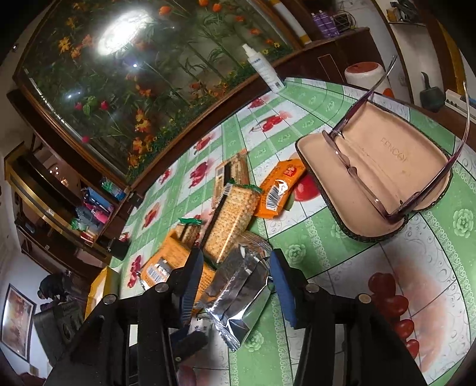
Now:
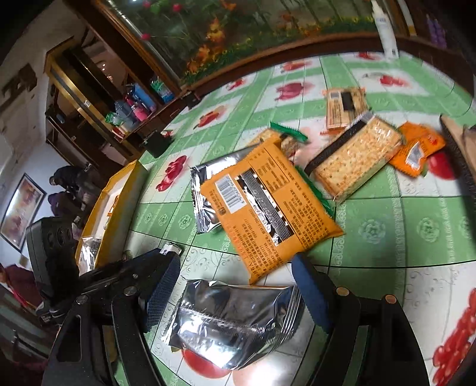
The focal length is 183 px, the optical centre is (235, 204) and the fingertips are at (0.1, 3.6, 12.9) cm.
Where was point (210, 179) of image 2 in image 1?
[144, 268]
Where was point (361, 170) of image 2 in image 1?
[228, 235]
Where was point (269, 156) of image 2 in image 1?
[169, 246]
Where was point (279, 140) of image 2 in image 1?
[176, 232]
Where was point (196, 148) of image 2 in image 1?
[145, 247]
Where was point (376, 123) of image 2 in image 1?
[233, 191]
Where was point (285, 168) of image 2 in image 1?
[180, 251]
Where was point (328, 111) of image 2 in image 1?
[214, 191]
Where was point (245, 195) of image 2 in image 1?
[163, 274]
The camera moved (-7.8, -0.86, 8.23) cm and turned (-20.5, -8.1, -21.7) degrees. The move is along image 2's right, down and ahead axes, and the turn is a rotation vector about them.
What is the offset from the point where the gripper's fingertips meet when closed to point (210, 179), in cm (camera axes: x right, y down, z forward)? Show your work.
Same point in image 1: (144, 268)
Lens distortion: too large to triangulate
Estimated depth ≈ 15.1 cm
Right of the camera = (x − centre x) × depth ÷ focal length = (210 − 235) × 15.1 ÷ 183 = -2.1 cm
Down from the camera = (y − centre y) × depth ÷ focal length = (179 − 204) × 15.1 ÷ 183 = -2.1 cm
Offset = (right, down, depth) − fingertips = (-2.1, -2.1, 15.1) − (0.1, 3.6, 12.9) = (-2.2, -5.7, 2.2) cm
Between the fingers? no
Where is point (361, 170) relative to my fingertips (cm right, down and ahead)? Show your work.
Same point in image 1: (228, 235)
Lens distortion: too large to triangulate
Estimated depth ≈ 11.6 cm
Right of the camera ≈ 9.9 cm
Down from the camera ≈ -2.7 cm
Offset = (right, down, depth) − fingertips = (9.9, -2.7, 11.6) − (0.1, 3.6, 12.9) = (9.8, -6.3, -1.3) cm
Between the fingers? no
